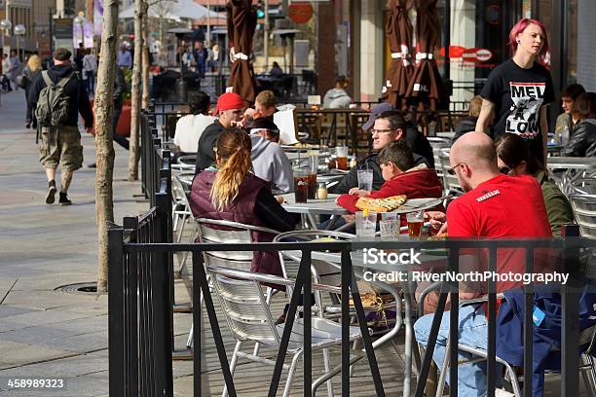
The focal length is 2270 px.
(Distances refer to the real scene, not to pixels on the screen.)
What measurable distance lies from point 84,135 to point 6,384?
39.9 metres

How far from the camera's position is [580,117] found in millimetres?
22342

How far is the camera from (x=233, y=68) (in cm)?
3207

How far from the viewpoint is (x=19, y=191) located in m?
31.2

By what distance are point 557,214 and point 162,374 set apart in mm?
3516

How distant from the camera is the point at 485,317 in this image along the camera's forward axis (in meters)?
8.60

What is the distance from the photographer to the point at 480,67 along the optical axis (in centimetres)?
4493

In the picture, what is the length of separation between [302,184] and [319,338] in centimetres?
523

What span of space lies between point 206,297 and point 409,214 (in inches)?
166

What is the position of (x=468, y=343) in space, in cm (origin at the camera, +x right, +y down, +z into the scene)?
(65, 55, 865)

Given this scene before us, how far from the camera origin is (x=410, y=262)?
740cm

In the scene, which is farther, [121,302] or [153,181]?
[153,181]

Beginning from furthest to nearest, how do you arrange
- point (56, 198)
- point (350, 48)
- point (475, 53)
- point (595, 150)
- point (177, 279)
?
1. point (350, 48)
2. point (475, 53)
3. point (56, 198)
4. point (595, 150)
5. point (177, 279)

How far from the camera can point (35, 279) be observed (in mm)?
18405

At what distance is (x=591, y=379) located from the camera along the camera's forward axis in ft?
33.9

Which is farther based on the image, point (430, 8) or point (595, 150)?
point (430, 8)

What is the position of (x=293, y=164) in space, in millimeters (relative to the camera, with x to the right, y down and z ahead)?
(-37, -285, 19300)

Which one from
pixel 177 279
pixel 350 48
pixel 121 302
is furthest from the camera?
pixel 350 48

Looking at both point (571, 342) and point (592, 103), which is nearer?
point (571, 342)

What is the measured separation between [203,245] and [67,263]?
12.8 meters

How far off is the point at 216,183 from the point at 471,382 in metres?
4.08

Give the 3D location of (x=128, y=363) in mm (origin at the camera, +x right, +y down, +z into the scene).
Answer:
(-568, 552, 7592)

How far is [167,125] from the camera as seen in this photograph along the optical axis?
3373 centimetres
